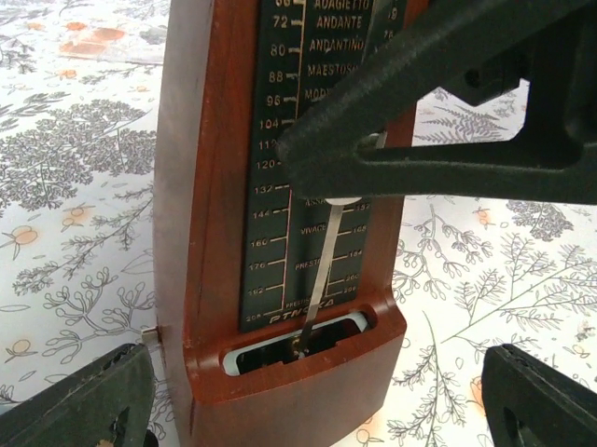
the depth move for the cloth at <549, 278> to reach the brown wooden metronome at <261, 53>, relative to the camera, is closer
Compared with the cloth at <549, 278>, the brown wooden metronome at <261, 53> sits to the left in the photo.
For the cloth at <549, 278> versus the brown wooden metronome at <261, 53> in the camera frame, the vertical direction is down.
